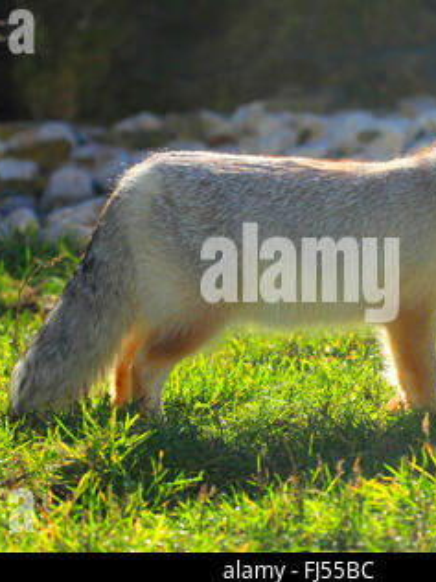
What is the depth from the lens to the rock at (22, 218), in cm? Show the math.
Edge pixels: (4, 220), (39, 220)
Physical size across the view ≈ 33.3 cm
Size in the image = 39 − 4 = 35 px
Focal length ≈ 870 px
Depth = focal length × physical size / size in the image = 870 × 33.3 / 35 = 827.7 cm
